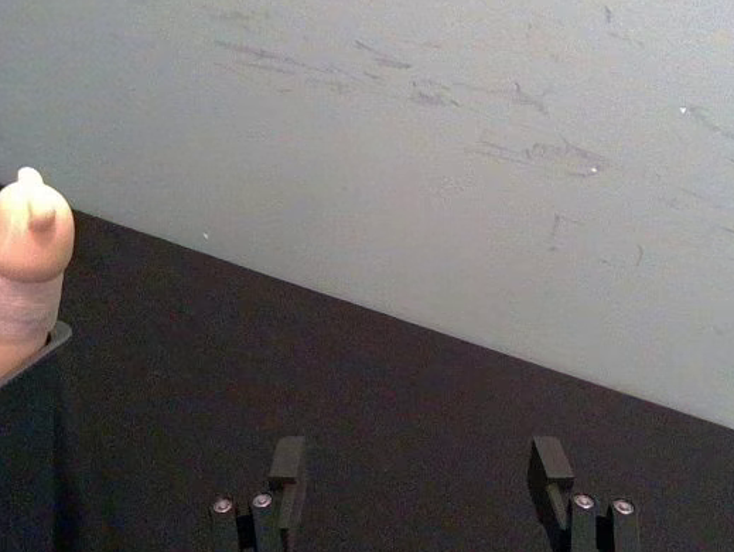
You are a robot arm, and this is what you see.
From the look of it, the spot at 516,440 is 34.2 cm from the camera.
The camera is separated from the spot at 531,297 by 41.2 cm.
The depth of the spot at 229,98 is 39.8 cm.
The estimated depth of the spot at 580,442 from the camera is 35.7 cm.
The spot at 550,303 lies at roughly 41.0 cm from the camera.
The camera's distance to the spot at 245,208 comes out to 43.1 cm.
